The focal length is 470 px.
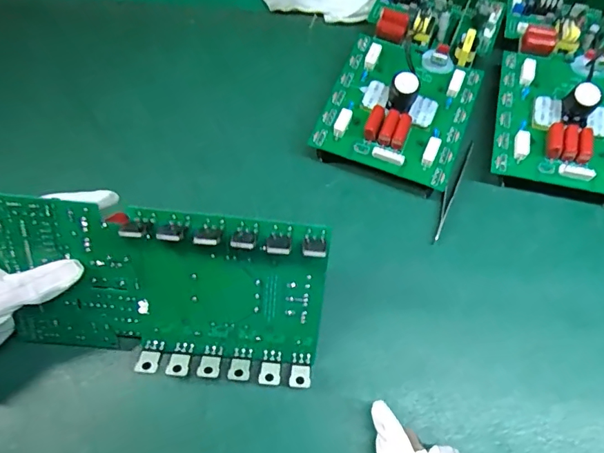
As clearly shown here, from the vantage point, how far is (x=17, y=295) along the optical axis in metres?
0.321

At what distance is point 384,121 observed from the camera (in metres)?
0.404

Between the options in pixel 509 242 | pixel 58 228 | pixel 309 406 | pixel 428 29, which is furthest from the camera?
pixel 428 29

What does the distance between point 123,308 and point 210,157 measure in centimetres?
19.1

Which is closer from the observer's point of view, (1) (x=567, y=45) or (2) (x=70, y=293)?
(2) (x=70, y=293)

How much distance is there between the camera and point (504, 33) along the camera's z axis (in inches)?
18.18

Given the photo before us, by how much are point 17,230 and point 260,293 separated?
0.168 m

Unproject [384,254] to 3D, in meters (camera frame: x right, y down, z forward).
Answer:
(0.072, 0.025, 0.407)

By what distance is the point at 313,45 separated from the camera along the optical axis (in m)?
0.487

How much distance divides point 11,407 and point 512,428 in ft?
1.257

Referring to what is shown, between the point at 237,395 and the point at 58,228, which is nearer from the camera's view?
the point at 58,228

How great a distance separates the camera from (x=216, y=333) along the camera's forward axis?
0.366m

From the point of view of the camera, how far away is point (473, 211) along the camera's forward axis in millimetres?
411

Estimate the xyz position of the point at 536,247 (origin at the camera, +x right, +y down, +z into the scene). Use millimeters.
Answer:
(202, 18, 395)

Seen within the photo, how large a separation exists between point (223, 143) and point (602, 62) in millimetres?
367

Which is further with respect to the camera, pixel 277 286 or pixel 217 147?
pixel 217 147

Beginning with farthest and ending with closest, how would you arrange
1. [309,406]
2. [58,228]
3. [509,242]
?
[509,242], [309,406], [58,228]

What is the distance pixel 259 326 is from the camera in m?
0.359

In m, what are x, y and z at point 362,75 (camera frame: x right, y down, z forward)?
(0.057, -0.140, 0.438)

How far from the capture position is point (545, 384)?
0.359 m

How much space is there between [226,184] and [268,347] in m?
0.186

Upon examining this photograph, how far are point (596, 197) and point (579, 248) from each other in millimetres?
53

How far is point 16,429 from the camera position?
360 mm
